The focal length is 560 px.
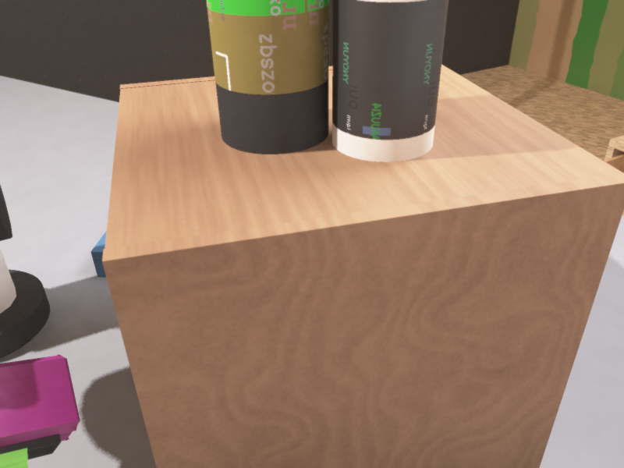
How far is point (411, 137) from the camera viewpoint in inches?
13.63

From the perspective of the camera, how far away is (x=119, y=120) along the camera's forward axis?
0.421 meters

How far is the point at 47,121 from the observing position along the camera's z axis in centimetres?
118.3

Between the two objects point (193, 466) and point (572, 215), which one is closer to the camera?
point (572, 215)

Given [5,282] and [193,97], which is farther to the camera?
[5,282]

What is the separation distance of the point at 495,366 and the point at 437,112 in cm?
19.1

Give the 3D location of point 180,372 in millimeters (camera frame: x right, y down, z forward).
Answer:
(-73, 77, 311)

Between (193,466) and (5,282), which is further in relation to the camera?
(5,282)

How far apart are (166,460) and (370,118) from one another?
0.245 meters

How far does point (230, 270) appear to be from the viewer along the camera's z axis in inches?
11.18

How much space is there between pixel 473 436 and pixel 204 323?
238mm

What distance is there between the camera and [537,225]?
322mm

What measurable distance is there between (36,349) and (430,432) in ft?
1.420

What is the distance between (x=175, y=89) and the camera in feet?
1.584

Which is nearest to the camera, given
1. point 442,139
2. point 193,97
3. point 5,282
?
point 442,139

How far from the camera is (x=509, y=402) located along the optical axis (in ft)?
1.334

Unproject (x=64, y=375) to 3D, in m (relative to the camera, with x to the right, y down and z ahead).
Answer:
(-0.163, 0.093, 0.368)

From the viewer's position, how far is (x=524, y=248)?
329 millimetres

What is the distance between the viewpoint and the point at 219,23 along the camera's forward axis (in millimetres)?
332

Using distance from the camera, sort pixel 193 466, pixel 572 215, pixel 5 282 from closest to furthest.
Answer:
pixel 572 215 → pixel 193 466 → pixel 5 282

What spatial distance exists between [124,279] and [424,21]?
0.212 meters

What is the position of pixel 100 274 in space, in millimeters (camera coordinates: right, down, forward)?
(-268, 51, 706)

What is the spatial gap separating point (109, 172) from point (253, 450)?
2.379 feet
